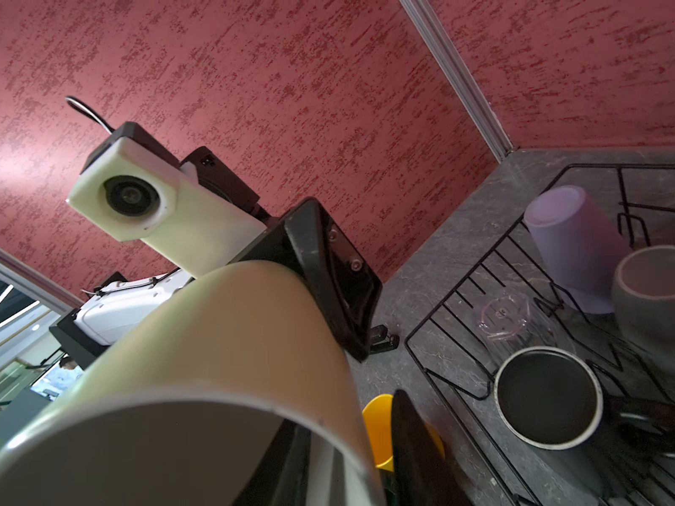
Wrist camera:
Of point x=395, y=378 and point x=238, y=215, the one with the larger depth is point x=395, y=378.
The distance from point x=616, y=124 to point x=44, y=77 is 106.8 cm.
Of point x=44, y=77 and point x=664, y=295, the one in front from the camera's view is point x=664, y=295.
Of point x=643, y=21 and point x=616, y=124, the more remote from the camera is point x=616, y=124.
